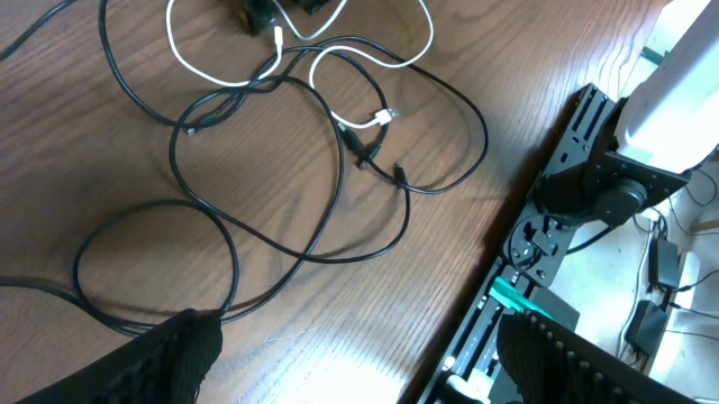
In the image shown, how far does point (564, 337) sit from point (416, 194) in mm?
329

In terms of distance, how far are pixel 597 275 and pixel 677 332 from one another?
0.384m

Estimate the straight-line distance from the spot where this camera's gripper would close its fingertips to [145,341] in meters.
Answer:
0.049

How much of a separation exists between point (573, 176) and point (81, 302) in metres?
0.461

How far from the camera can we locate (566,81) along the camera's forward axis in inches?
20.51

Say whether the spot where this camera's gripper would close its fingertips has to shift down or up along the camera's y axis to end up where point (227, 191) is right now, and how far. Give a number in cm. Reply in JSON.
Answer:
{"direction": "up", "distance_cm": 4.4}

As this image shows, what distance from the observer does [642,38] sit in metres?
0.598

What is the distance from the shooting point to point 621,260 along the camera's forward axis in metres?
1.585

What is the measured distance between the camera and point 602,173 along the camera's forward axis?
31.7cm

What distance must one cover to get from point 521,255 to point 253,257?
27.5cm

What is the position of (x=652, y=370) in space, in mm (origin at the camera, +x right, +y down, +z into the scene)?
(1122, 654, 1398)

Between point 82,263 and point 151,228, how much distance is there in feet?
0.187

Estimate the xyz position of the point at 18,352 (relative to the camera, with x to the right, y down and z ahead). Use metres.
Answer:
(-0.260, 0.114, 0.274)

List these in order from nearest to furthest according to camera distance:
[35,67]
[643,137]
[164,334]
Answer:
[164,334] < [643,137] < [35,67]

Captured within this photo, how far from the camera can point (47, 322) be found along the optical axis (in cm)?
28.3

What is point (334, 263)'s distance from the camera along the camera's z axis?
1.173ft

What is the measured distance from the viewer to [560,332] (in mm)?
81

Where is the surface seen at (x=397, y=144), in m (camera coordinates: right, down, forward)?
(0.039, -0.066, 0.415)

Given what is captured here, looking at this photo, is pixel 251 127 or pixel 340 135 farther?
pixel 340 135

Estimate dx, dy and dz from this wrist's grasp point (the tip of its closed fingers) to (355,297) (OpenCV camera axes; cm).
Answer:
(-0.6, 6.0, 26.1)

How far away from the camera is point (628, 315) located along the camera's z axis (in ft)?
4.936

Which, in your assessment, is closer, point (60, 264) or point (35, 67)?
point (60, 264)

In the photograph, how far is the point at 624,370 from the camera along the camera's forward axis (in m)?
0.065

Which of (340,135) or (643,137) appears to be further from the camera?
(340,135)

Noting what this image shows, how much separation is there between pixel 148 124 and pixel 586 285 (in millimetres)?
1668

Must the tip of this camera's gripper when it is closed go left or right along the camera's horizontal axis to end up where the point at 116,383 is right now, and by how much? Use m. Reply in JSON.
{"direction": "left", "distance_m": 0.042}

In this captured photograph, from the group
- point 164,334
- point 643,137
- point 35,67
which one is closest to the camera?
point 164,334
